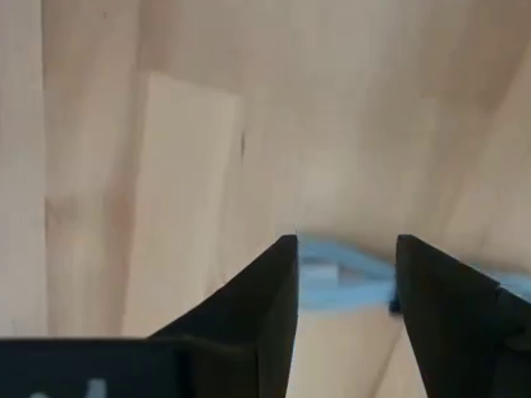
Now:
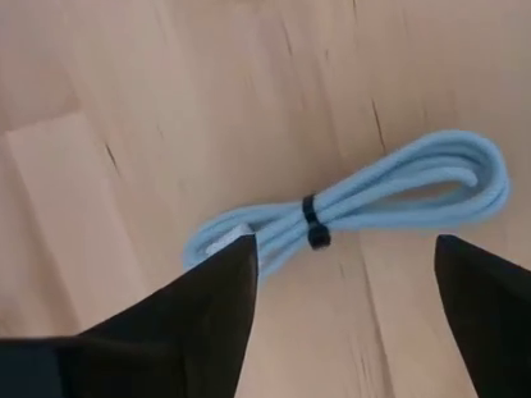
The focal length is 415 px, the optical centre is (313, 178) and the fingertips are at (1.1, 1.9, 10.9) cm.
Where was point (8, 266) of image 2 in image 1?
[86, 172]
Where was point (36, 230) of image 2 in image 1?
[133, 160]
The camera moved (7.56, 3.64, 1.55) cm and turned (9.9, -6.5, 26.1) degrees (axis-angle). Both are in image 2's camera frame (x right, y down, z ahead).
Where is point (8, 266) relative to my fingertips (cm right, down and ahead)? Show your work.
In image 1: (86, 172)
Lens distortion: small
Corrected for the turn = (86, 172) rotated by (-9.9, 6.5, -26.1) degrees = (172, 329)
Disparity in x = 172 - 8 = 164 px
Pixels from centre = 172 - 313 = -141 px
Depth = (focal length · move right - pixels from centre · move ahead) / disparity = (415 · 7.56 - (-141) · 1.55) / 164 = (3137.4 - (-218.55)) / 164 = 3355.95 / 164 = 20.5 cm
Right of the camera ≈ -15.3 cm
Down from the camera ≈ 4.4 cm
Offset = (right, down, depth) - fingertips = (-15.3, 4.4, 20.5) - (1.1, 1.9, 10.9) = (-16.4, 2.5, 9.6) cm
Between the fingers? no
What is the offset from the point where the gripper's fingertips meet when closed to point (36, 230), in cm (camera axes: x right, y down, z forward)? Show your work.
In image 1: (133, 160)
Lens distortion: small
Corrected for the turn = (133, 160) rotated by (-9.9, 6.5, -26.1) degrees = (208, 299)
Disparity in x = 208 - 36 = 172 px
Pixels from centre = 208 - 313 = -105 px
Depth = (focal length · move right - pixels from centre · move ahead) / disparity = (415 · 7.56 - (-105) · 1.55) / 172 = (3137.4 - (-162.75)) / 172 = 3300.15 / 172 = 19.2 cm
Right of the camera ≈ -13.0 cm
Down from the camera ≈ 2.5 cm
Offset = (right, down, depth) - fingertips = (-13.0, 2.5, 19.2) - (1.1, 1.9, 10.9) = (-14.1, 0.6, 8.3) cm
Between the fingers? no
